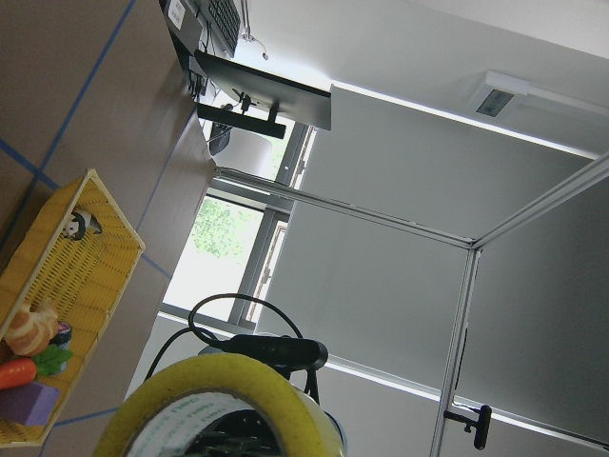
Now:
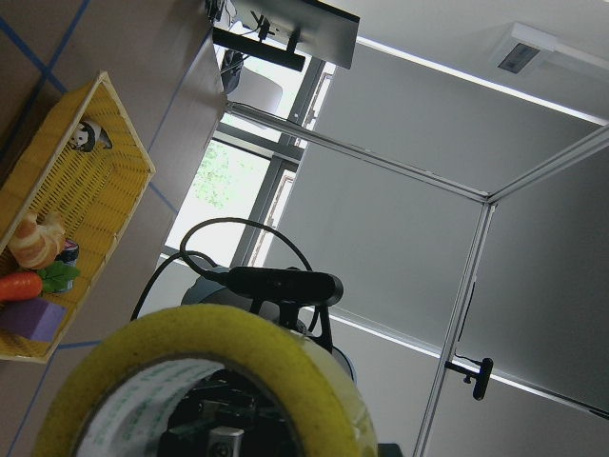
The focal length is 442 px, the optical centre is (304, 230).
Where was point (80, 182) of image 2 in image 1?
[72, 265]
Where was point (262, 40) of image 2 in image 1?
[244, 112]
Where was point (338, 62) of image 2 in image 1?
[318, 126]
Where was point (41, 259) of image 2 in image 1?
[34, 346]
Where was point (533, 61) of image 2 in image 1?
[509, 105]
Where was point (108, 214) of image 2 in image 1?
[101, 292]
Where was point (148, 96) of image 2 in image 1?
[137, 176]
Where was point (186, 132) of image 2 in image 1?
[175, 202]
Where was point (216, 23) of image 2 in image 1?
[201, 97]
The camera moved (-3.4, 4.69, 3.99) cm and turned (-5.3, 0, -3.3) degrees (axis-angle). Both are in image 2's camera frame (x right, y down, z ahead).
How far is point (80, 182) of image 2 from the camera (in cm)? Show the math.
Same point in image 1: (72, 265)
Lens distortion: small
Corrected for the turn = (72, 265) rotated by (5.3, 0, 3.3) degrees = (72, 211)
Disparity in y = 211 − 182 = 29 px
Pixels from centre = 211 − 230 = -19 px
Depth = (focal length × move down − pixels from centre × move ahead) ÷ disparity = (442 × 4.69 − (-19) × 3.99) ÷ 29 = (2072.98 − (-75.81)) ÷ 29 = 2148.79 ÷ 29 = 74.1 cm
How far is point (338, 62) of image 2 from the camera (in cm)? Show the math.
Same point in image 1: (318, 126)
Lens distortion: small
Corrected for the turn = (318, 126) rotated by (5.3, 0, 3.3) degrees = (326, 83)
Disparity in y = 83 − 62 = 21 px
Pixels from centre = 83 − 230 = -147 px
Depth = (focal length × move down − pixels from centre × move ahead) ÷ disparity = (442 × 4.69 − (-147) × 3.99) ÷ 21 = (2072.98 − (-586.53)) ÷ 21 = 2659.51 ÷ 21 = 126.6 cm
